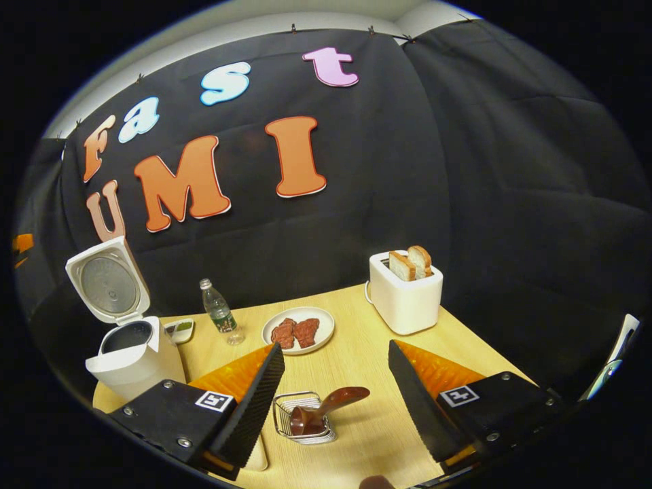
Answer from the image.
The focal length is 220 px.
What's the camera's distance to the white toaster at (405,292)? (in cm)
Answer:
41.0
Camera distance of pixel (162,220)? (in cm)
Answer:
61.0
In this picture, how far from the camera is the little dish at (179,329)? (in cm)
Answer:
59.3
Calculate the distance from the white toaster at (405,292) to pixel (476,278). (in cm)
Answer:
49.7
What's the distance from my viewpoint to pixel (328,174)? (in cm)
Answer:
67.5
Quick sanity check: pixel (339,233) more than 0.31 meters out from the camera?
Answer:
yes
